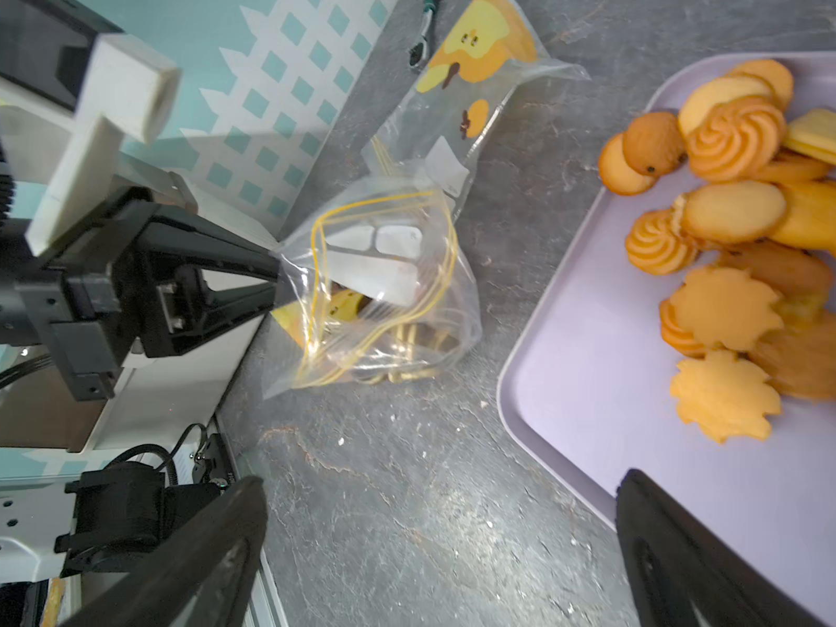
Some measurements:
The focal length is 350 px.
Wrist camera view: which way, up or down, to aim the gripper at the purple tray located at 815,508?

Down.

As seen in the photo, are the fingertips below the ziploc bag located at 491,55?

Yes.

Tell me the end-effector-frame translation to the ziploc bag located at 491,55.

4.3 cm right; 12.9 cm up; 28.0 cm forward.

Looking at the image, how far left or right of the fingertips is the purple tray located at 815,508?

17.4 cm right.

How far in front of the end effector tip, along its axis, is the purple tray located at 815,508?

4.4 cm.

